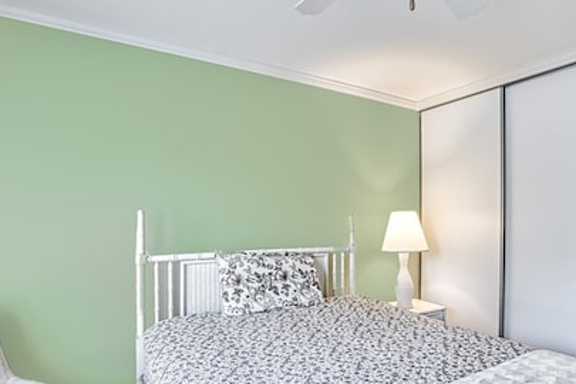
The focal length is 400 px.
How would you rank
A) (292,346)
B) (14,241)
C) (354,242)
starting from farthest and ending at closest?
(354,242), (14,241), (292,346)

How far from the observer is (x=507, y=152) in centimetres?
309

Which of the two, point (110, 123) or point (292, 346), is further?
point (110, 123)

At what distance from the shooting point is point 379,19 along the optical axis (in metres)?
2.34

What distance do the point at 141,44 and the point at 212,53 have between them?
446mm

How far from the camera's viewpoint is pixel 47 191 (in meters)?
2.54

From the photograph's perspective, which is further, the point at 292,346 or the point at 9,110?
the point at 9,110

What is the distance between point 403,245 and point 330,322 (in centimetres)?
126

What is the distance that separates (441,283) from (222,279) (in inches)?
83.7

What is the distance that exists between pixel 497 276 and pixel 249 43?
258 centimetres

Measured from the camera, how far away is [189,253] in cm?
284

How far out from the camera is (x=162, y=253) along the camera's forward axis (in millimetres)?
2803

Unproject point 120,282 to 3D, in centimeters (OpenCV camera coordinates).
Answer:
(-103, 58, 268)

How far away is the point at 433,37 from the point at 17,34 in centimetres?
241

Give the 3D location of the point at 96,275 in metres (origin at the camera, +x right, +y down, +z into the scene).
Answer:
(-1.15, 0.52, 2.63)

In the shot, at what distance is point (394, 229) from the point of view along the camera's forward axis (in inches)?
129

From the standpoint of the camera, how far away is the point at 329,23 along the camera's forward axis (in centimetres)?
245

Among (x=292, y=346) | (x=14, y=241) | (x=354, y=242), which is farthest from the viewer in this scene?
(x=354, y=242)

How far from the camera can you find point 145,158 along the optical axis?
2786 millimetres

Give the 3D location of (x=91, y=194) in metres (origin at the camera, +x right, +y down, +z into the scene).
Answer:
(-1.16, 0.03, 2.64)

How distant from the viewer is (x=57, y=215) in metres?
2.55

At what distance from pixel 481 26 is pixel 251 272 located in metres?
2.08

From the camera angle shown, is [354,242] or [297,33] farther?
[354,242]
